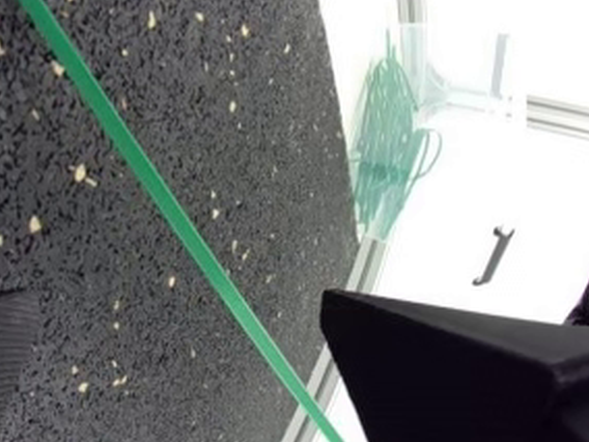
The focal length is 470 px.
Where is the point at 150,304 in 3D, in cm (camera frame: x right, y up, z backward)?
(-5.7, -3.4, -18.2)

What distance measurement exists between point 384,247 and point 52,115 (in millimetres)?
596

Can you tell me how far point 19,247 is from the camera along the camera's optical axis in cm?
11.3

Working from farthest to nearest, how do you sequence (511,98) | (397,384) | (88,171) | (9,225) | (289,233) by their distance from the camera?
(511,98)
(289,233)
(88,171)
(9,225)
(397,384)

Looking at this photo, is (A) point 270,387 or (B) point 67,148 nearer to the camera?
(B) point 67,148

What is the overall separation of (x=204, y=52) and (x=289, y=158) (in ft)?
0.400

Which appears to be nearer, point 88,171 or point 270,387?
point 88,171

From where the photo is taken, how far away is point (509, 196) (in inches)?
14.89

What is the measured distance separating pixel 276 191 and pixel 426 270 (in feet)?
1.519

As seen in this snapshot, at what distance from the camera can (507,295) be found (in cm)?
63.7

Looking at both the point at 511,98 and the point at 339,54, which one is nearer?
the point at 339,54

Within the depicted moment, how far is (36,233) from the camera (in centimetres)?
11.8

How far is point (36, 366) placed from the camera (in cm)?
12.8

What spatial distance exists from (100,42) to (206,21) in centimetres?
6.1

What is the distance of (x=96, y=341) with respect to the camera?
0.506 feet

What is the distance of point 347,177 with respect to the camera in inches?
17.58

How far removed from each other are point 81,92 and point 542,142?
808mm

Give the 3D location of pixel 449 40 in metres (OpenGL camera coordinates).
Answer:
(0.189, 0.202, -0.504)

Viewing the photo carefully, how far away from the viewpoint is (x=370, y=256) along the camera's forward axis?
2.192 feet

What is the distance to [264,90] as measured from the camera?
0.236 meters

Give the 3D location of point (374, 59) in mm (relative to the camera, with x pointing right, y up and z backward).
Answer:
(98, 183, -521)

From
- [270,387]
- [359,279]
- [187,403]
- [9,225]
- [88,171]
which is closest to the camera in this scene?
[9,225]

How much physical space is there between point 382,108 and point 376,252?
9.82 inches
